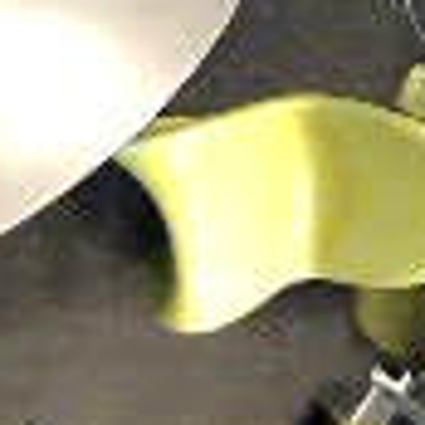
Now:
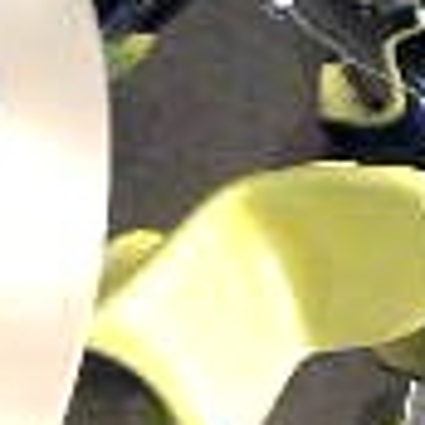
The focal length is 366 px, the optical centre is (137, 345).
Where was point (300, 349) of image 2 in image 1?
[301, 267]
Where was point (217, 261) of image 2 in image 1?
[265, 151]
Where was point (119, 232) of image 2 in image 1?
[183, 112]
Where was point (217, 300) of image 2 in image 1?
[252, 183]
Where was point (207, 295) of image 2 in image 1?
[246, 174]
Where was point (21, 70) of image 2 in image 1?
out of view
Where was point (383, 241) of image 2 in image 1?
[408, 192]
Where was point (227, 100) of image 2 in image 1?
[318, 47]
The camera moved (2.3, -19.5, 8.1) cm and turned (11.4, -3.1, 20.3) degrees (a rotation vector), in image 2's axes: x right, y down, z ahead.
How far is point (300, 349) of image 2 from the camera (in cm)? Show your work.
In image 1: (301, 267)
Lens distortion: too large to triangulate
Depth by eye: about 90.7 cm
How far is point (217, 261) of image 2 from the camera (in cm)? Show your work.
In image 1: (265, 151)
Lens distortion: too large to triangulate
Depth by eye: about 72.8 cm
